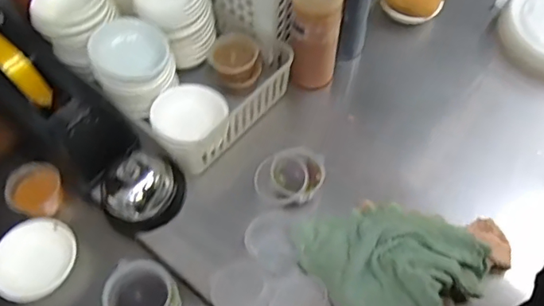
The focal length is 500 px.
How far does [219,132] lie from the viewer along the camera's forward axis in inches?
19.30

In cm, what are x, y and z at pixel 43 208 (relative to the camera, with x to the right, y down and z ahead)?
(-22.8, 5.5, 50.3)

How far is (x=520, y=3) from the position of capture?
23.33 inches

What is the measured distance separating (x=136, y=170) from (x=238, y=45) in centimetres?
17.1

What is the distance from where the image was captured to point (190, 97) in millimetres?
507

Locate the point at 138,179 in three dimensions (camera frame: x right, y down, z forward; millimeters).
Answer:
(-127, 25, 481)

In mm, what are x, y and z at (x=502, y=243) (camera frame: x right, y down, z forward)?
(207, 81, 454)

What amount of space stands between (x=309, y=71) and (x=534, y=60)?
0.258 metres

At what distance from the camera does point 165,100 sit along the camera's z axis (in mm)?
499

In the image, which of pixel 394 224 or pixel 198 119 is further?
pixel 198 119

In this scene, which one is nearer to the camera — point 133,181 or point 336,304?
point 336,304

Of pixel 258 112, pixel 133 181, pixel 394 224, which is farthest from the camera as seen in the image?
pixel 258 112

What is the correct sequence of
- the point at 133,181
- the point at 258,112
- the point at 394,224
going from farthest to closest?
the point at 258,112 > the point at 133,181 > the point at 394,224

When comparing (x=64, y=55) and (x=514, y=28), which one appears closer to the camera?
(x=64, y=55)

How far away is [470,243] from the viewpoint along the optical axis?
431 millimetres

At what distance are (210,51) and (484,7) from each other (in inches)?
18.95

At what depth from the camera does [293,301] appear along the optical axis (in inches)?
17.53

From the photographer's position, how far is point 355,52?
1.952 ft

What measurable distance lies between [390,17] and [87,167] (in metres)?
0.386

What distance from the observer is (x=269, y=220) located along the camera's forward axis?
48.0 cm

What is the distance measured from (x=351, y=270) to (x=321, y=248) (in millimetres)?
38

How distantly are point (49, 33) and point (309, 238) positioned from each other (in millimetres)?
320

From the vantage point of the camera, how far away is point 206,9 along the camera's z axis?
531 mm
